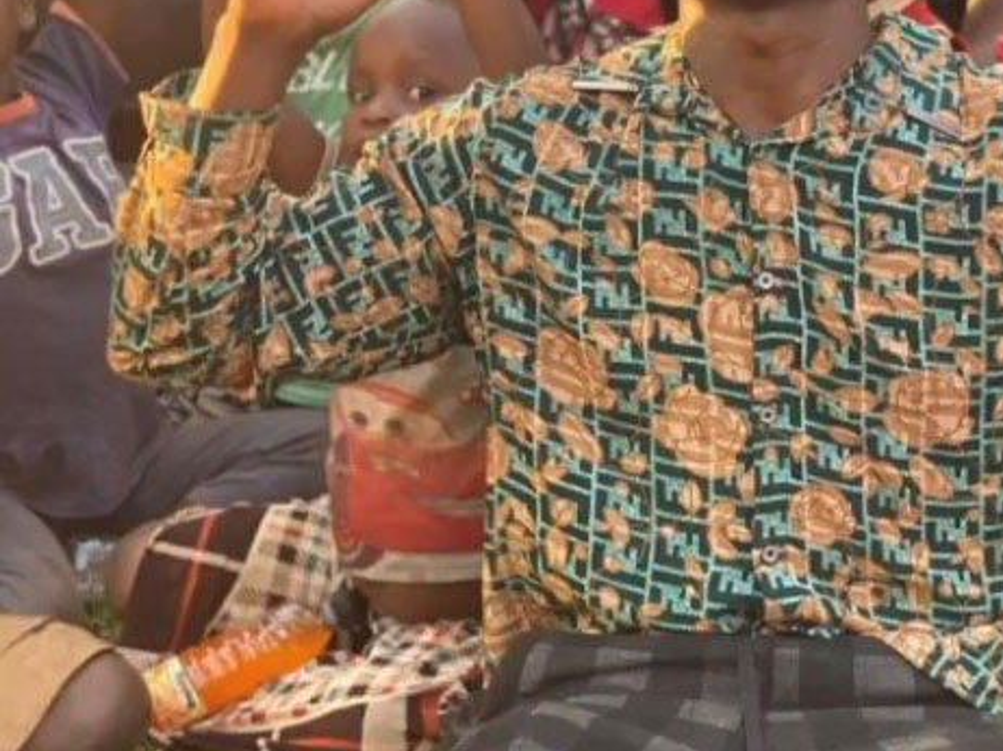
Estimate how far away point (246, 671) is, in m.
2.875
